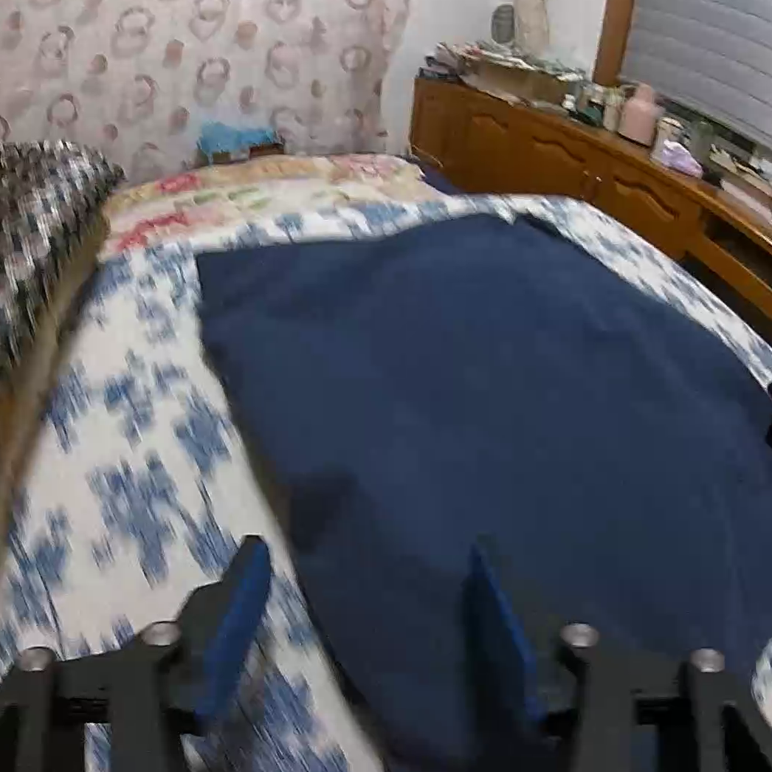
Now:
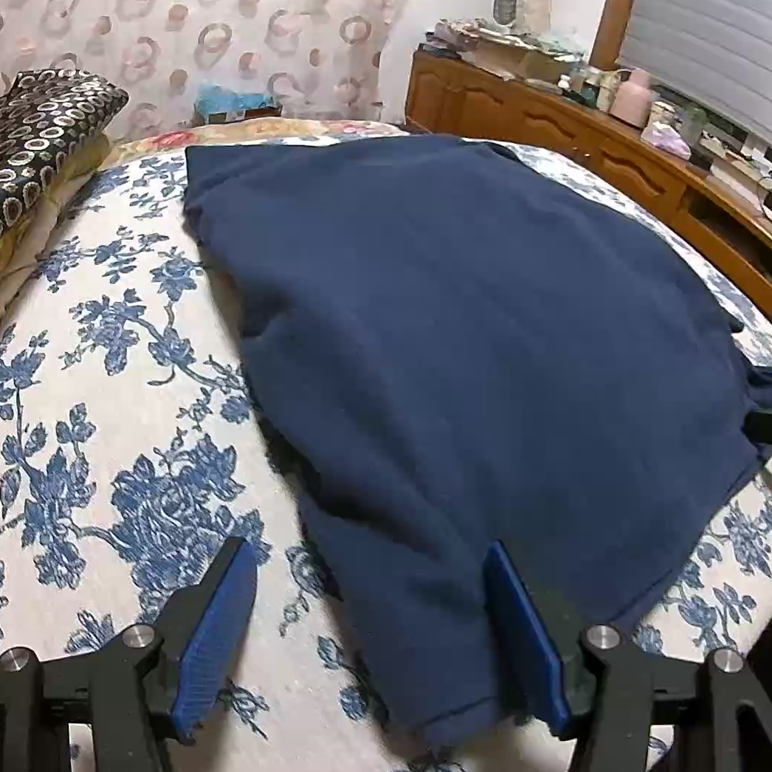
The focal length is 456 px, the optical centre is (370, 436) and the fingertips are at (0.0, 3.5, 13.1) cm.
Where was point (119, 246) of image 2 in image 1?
[130, 381]
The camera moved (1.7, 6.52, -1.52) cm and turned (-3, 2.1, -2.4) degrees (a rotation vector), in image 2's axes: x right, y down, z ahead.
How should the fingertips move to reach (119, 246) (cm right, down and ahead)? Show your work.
Match in image 1: (130, 381)
Lens distortion: too large to triangulate
Depth ≈ 21.1 cm
Right of the camera ≈ -14.1 cm
Down from the camera ≈ -10.7 cm
Offset = (right, down, depth) − fingertips = (-14.1, -10.7, 21.1) − (0.0, 3.5, 13.1) = (-14.1, -14.2, 8.0) cm
Between the fingers? no
